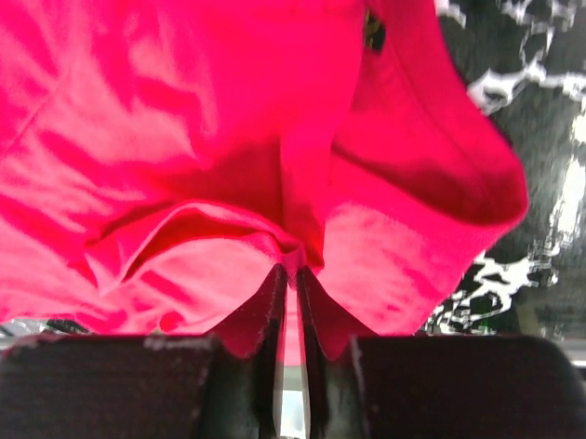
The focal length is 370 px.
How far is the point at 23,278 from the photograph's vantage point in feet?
0.97

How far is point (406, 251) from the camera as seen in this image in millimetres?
171

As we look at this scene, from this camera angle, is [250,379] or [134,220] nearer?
[250,379]

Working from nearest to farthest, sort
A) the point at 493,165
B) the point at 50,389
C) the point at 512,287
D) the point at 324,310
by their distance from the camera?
1. the point at 50,389
2. the point at 324,310
3. the point at 493,165
4. the point at 512,287

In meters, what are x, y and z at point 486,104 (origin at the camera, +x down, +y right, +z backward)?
(-0.038, 0.064, -0.120)

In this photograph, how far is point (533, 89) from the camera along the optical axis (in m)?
0.11

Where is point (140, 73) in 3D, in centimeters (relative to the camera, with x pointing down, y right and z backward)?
(-4.6, -4.9, -11.6)

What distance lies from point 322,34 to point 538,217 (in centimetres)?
13.0

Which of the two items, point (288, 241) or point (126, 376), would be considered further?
point (288, 241)

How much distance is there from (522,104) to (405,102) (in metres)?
0.04

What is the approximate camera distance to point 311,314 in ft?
0.31

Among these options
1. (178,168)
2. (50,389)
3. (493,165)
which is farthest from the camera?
(178,168)

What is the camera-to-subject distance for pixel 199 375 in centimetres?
3.7

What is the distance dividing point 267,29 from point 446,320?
22.4 centimetres

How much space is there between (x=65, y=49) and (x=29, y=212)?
0.319 ft

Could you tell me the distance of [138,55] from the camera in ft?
0.37

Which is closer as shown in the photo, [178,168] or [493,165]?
[493,165]

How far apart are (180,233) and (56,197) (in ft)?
0.20

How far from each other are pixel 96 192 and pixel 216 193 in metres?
0.06

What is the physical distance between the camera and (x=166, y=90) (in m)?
0.12

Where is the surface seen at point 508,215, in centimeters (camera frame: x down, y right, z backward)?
(-0.2, 7.9, -13.3)

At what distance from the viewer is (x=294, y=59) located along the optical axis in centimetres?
9.6

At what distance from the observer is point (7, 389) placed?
0.103ft
